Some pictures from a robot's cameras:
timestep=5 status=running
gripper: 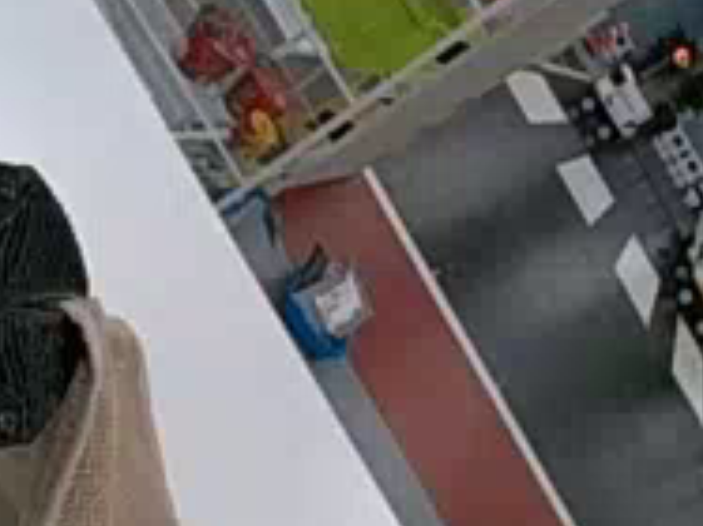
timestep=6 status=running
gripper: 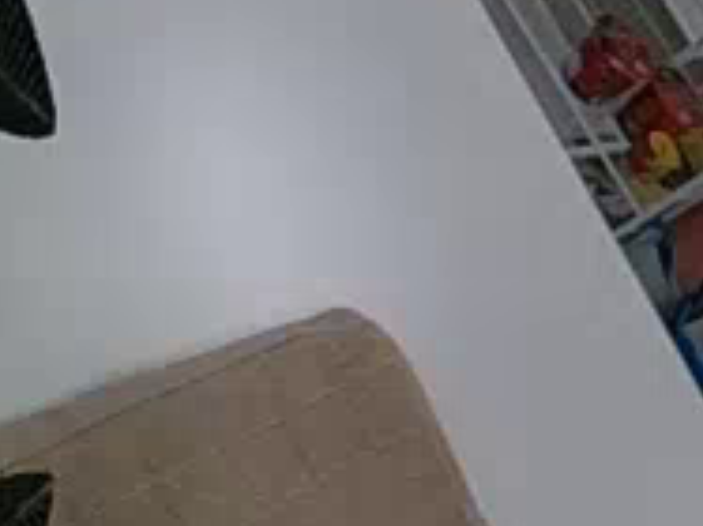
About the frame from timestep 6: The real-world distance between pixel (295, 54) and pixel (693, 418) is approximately 1.0 ft.
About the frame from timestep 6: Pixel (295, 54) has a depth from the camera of 1.4 ft.
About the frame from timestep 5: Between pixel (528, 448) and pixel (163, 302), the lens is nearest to pixel (163, 302).
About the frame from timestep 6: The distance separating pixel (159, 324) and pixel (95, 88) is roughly 0.4 ft.
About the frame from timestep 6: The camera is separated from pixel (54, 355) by 0.9 ft.
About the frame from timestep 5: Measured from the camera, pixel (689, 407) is 19.9 ft away.
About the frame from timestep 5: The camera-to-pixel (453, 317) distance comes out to 10.5 ft.
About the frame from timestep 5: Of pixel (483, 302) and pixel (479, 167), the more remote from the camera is pixel (479, 167).
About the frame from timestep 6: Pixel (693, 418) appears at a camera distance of 1.6 ft.
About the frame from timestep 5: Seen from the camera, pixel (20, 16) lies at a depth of 1.9 ft.
